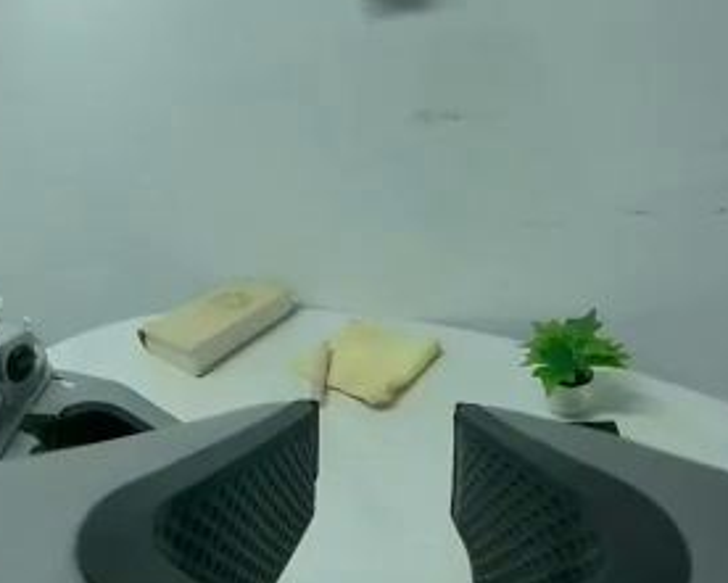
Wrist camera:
Input: Order pixel <552, 557> and pixel <296, 204> by distance to the camera: which is closest?
[1] pixel <296, 204>
[2] pixel <552, 557>
Output: [2]
Input: Can you measure pixel <439, 404> to pixel <286, 349>?
[1] 52.3 cm
[2] 25.8 cm
Output: [2]
Input: Is pixel <370, 265> or pixel <439, 404> the nearer one?
[1] pixel <370, 265>
[2] pixel <439, 404>
Output: [2]
Input: Not the pixel distance, the real one: how far is pixel <228, 515> from pixel <560, 368>?
[1] 38.3 cm
[2] 17.7 cm
Output: [1]
Input: I want to know how far pixel <560, 368> is from the camera.
[1] 24.4 cm
[2] 60.7 cm
[3] 38.5 cm
Output: [3]
Input: Tell me how far it is between pixel <370, 265> and pixel <552, 557>.
[1] 27.7 cm
[2] 58.0 cm
Output: [2]
Input: How far away does pixel <286, 349> sit from the point where this was shot?
[1] 36.5 cm
[2] 61.5 cm
Output: [2]
